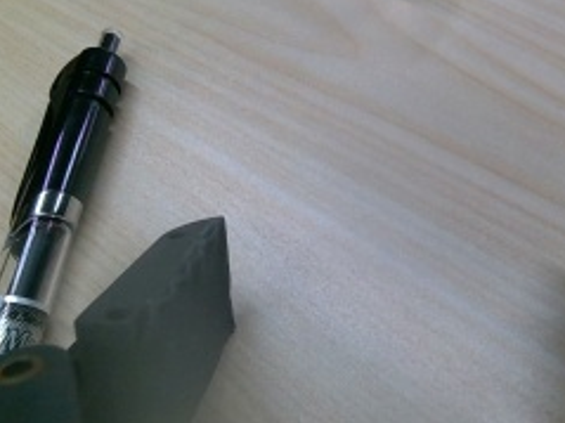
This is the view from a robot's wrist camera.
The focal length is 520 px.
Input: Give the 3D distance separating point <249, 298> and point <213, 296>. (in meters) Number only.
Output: 0.02
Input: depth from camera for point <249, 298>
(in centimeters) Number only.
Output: 11
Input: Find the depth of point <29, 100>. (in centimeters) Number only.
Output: 15
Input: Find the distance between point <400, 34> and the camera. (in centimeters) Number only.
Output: 14
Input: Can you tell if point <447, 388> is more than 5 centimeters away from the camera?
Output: yes
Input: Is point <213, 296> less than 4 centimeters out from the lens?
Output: no
